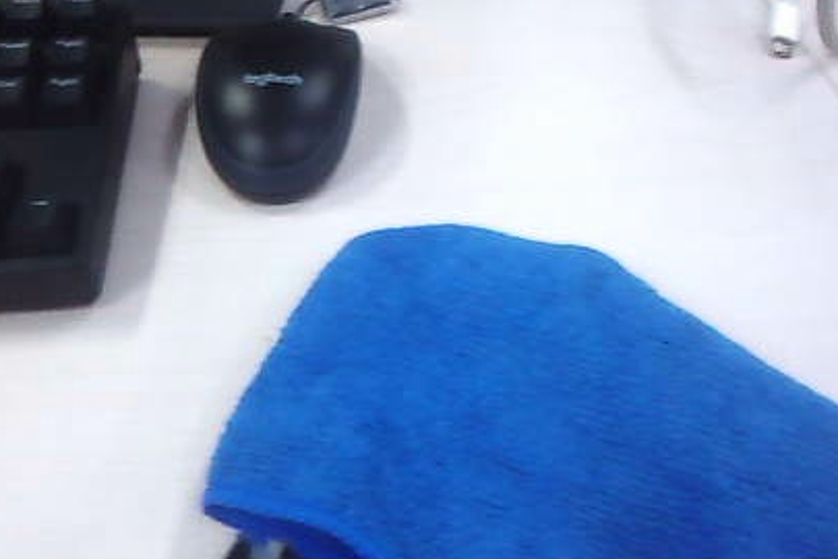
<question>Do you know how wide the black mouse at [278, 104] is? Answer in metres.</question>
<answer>0.057 metres</answer>
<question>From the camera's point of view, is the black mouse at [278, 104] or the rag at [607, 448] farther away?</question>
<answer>the black mouse</answer>
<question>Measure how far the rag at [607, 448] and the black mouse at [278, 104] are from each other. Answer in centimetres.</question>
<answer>15.7 centimetres</answer>
